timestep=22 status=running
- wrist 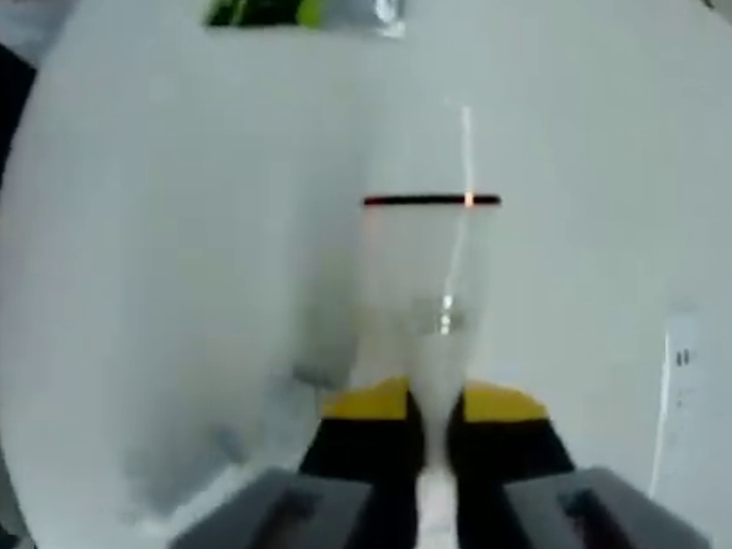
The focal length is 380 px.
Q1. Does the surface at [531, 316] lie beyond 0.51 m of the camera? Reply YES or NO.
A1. NO

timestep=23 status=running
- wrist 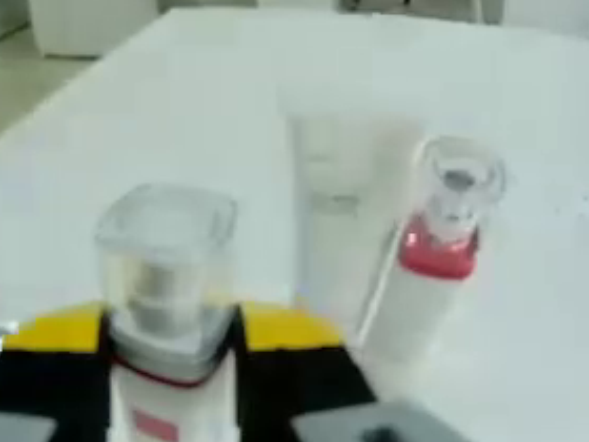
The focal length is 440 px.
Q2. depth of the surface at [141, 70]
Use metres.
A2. 0.640

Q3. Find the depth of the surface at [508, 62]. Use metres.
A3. 0.690

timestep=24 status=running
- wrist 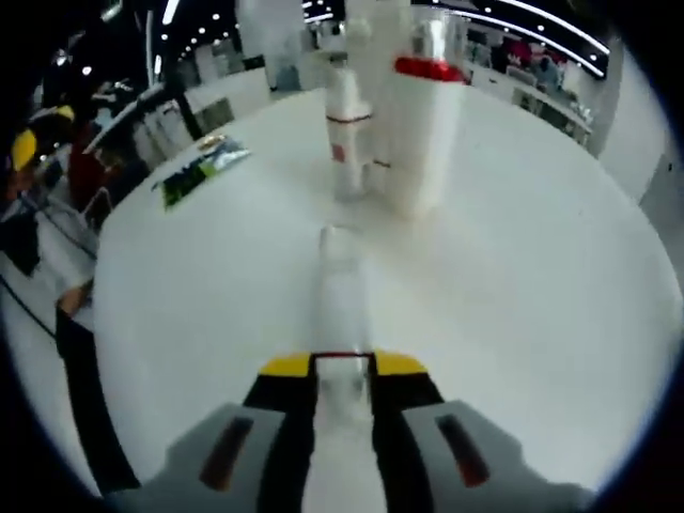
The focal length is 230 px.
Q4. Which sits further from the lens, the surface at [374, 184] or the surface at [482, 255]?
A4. surface at [374, 184]

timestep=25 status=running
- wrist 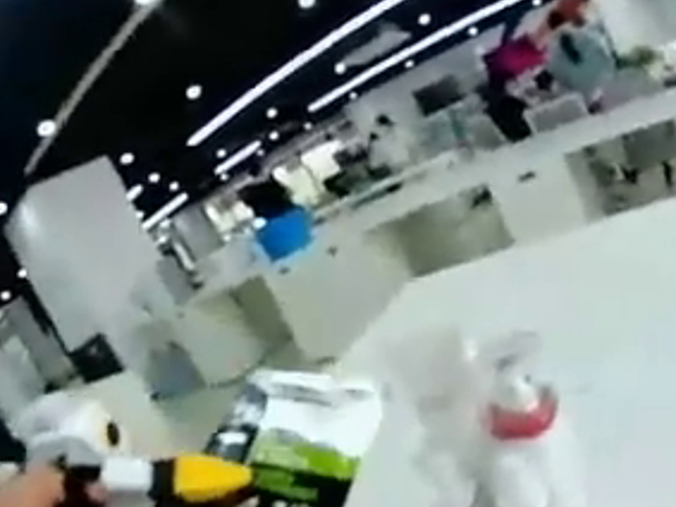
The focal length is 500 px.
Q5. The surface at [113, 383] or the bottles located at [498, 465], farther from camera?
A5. surface at [113, 383]

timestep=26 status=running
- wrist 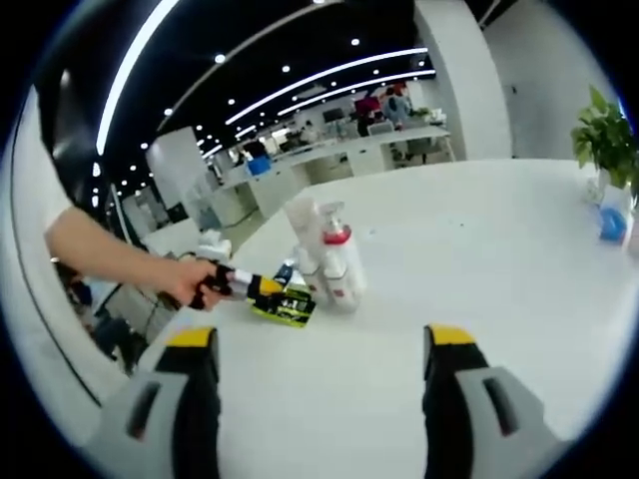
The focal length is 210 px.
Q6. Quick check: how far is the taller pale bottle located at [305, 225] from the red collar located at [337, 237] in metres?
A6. 0.055

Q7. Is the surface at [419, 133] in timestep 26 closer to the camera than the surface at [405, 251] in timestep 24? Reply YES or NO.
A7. NO

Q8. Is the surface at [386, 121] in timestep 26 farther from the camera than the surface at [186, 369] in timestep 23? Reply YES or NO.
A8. YES

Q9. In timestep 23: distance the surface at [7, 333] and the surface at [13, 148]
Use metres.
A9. 0.290

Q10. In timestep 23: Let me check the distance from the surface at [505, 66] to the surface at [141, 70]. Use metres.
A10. 0.625

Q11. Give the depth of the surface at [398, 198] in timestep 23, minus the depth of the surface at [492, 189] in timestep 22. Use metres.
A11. -0.041

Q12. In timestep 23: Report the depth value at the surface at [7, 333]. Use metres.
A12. 0.278

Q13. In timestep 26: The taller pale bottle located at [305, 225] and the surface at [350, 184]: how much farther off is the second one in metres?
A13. 0.630

